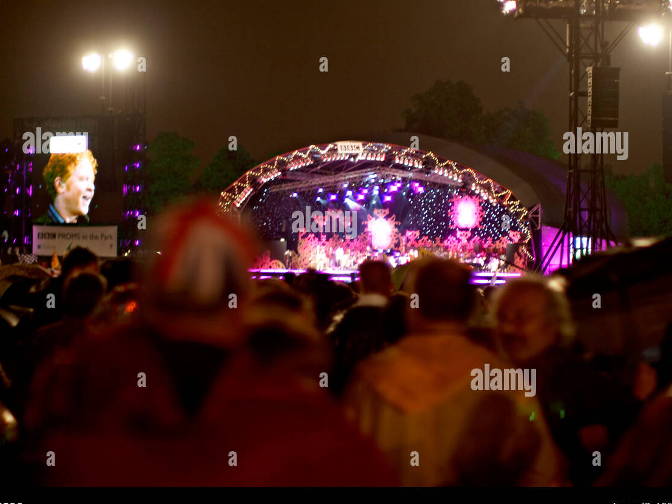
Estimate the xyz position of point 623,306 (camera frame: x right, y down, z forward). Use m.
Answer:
(1.34, 0.25, 3.50)

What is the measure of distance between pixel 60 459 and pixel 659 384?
99.5 inches

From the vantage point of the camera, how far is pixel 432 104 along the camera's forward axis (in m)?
51.3

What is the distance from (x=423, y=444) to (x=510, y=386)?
0.35m

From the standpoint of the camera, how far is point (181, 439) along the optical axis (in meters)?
1.46

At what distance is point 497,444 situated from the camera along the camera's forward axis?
2031 mm

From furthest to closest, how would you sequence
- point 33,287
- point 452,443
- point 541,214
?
point 541,214, point 33,287, point 452,443

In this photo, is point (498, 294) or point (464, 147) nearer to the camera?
point (498, 294)

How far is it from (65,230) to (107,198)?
12.4 m

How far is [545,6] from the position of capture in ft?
43.2

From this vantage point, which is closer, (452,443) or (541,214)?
(452,443)

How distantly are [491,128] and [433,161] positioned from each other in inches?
1263

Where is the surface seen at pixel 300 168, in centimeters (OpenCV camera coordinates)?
(-121, -286, 2543)

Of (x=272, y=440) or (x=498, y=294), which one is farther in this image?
(x=498, y=294)

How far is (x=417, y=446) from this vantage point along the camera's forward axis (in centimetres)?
206

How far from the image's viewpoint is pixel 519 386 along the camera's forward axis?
2.39 metres

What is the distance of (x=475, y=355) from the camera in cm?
215

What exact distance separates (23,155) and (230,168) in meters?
27.3

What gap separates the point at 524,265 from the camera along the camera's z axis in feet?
70.9

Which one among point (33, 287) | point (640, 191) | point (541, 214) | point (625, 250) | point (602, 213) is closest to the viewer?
point (625, 250)

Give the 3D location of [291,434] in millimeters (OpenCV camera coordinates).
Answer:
(-87, 355, 1450)

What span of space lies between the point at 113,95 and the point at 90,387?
21838mm

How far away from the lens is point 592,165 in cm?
1272
